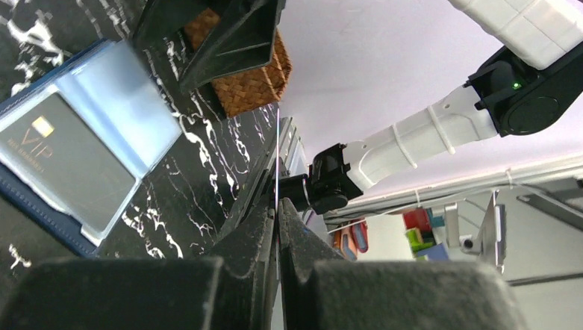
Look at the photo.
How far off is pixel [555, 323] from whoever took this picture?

234 centimeters

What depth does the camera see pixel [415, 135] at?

44 centimeters

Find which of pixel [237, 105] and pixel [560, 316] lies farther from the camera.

pixel [560, 316]

